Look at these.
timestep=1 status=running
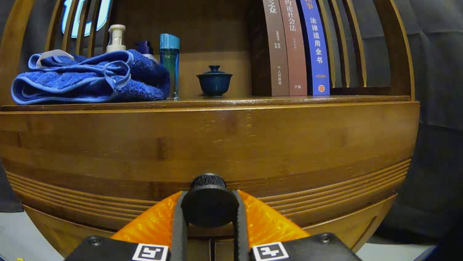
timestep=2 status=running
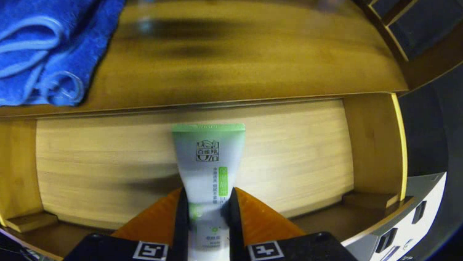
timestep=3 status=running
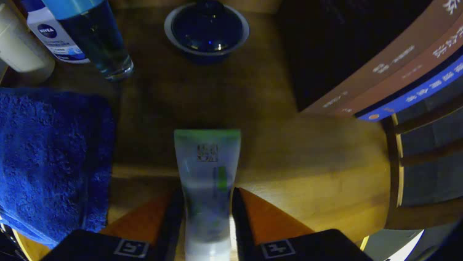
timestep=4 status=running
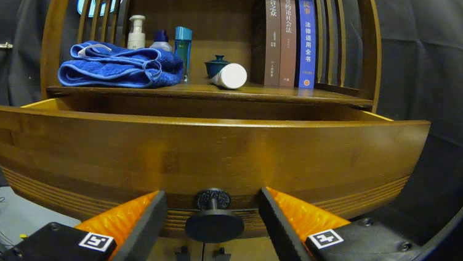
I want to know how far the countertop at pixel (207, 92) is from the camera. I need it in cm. 24.4 centimeters
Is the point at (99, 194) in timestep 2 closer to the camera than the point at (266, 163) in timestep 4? no
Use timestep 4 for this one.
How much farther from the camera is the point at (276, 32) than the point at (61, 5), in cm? 22.4 centimeters
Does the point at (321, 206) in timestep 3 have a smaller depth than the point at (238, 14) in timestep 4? yes
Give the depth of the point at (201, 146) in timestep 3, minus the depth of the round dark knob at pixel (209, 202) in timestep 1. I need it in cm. 4.1 centimeters
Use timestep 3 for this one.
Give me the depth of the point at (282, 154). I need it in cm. 18.8 centimeters
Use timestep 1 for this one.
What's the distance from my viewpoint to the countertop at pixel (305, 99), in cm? 15.5 centimeters
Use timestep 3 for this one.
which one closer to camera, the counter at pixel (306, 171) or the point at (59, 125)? the point at (59, 125)
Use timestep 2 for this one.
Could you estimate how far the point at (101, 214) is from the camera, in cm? 18.3 centimeters
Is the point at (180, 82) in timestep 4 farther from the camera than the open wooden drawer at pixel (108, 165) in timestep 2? yes
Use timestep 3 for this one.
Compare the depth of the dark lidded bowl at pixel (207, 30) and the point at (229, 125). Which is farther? the point at (229, 125)
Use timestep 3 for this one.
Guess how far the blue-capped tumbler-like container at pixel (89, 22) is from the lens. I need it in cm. 8.8 centimeters
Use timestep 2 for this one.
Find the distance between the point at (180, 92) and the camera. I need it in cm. 13.5 centimeters
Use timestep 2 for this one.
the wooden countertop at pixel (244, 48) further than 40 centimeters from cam no
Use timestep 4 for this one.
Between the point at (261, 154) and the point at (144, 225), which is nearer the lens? the point at (144, 225)
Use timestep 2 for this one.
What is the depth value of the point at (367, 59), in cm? 17.9 centimeters
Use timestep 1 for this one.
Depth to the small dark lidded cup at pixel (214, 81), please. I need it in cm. 38.2 centimeters
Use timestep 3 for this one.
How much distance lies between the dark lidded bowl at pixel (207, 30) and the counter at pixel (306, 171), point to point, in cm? 17.3 centimeters
